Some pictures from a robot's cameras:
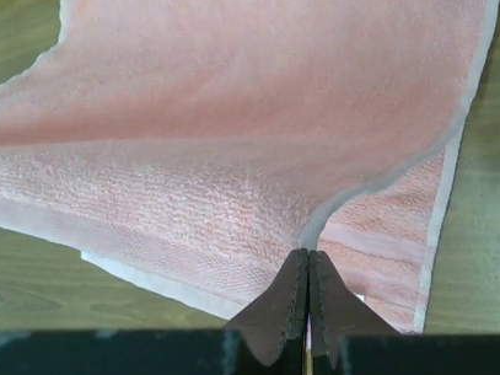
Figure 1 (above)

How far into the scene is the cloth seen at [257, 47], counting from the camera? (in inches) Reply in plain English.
Relative to the camera, the cloth seen at [257, 47] sits at a depth of 12.3 inches.
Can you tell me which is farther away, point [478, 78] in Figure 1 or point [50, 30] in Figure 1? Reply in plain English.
In terms of distance to the camera, between point [478, 78] in Figure 1 and point [50, 30] in Figure 1 the larger belongs to point [50, 30] in Figure 1.
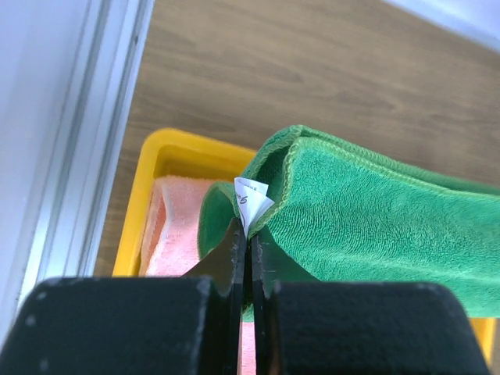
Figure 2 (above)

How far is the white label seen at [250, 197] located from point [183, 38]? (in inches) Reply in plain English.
The 3D distance between the white label seen at [250, 197] and point [183, 38] comes to 9.0 inches.
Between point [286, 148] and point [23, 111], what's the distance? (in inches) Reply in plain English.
distance from point [286, 148] to point [23, 111] is roughly 9.4 inches
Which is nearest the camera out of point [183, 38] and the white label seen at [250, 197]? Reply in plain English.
Of point [183, 38] and the white label seen at [250, 197], the one in front from the camera's view is the white label seen at [250, 197].
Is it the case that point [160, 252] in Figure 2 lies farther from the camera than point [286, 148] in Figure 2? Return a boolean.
True
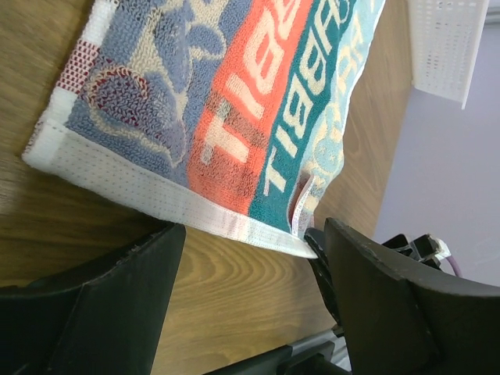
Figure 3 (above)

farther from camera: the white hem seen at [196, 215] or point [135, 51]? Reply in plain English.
Depth comparison of the white hem seen at [196, 215] and point [135, 51]: the farther is the white hem seen at [196, 215].
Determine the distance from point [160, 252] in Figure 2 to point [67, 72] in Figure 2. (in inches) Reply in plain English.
The Euclidean distance from point [160, 252] in Figure 2 to point [67, 72] in Figure 2 measures 6.9 inches.
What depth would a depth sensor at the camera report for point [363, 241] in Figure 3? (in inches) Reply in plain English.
As far as I can tell, point [363, 241] in Figure 3 is 4.3 inches from the camera.
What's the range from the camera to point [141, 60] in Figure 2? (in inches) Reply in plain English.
Point [141, 60] in Figure 2 lies at roughly 10.8 inches from the camera.
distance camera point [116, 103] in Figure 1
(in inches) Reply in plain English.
As far as I can tell, point [116, 103] in Figure 1 is 14.0 inches from the camera.
